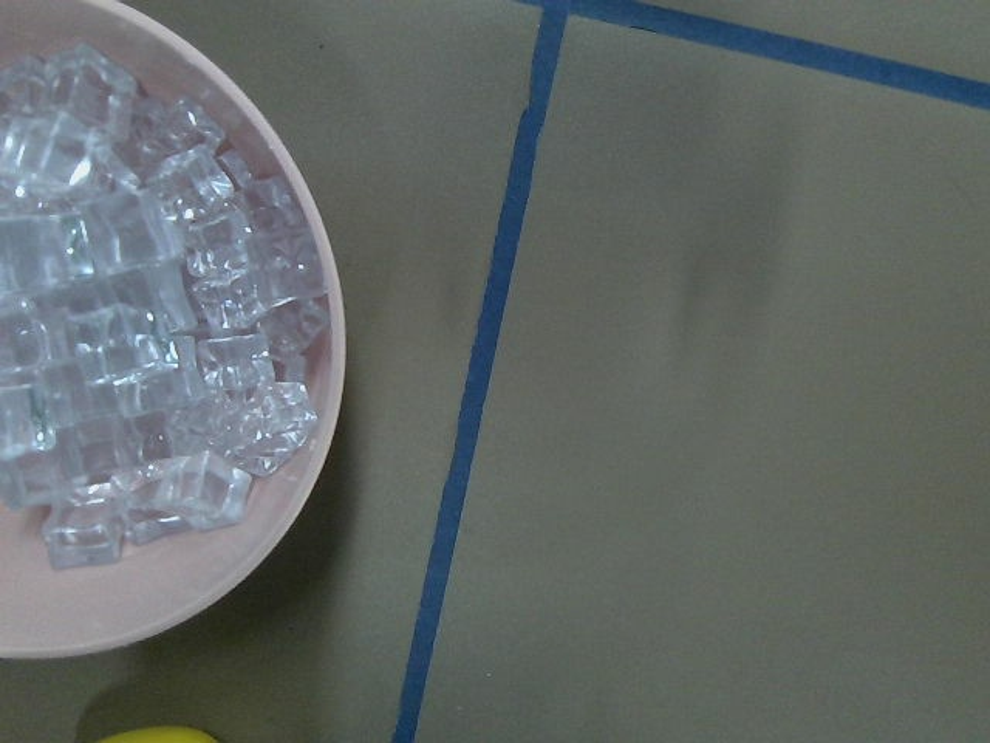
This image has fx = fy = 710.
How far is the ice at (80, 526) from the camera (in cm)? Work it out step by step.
True size: about 2.9 cm
Endpoints: (42, 532), (121, 521)
Size in the image = sqrt((121 - 42)^2 + (532 - 521)^2) = 80 px
Depth = focal length * true size / size in the image = 710 * 2.9 / 80 = 25.7 cm
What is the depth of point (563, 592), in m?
0.323
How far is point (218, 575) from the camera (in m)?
0.231
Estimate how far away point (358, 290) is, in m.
0.301
